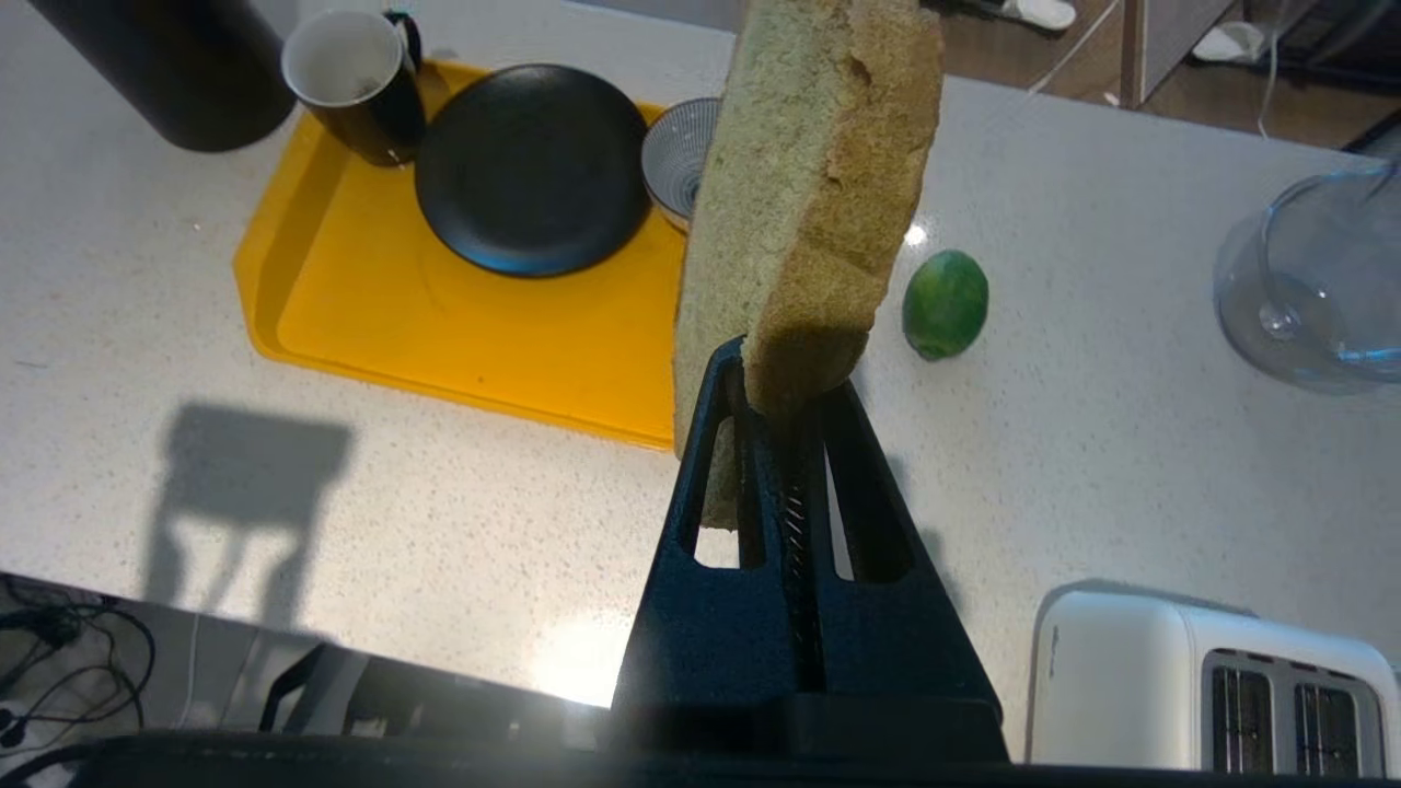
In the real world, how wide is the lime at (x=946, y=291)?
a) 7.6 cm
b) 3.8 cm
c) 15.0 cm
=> a
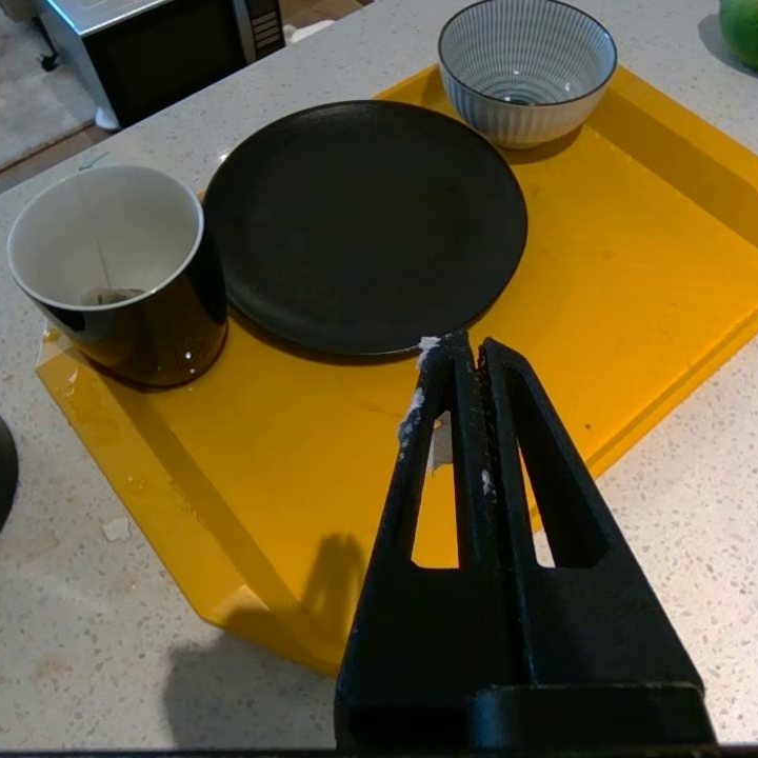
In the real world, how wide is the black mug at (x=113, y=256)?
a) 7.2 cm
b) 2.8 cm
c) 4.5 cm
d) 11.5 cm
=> d
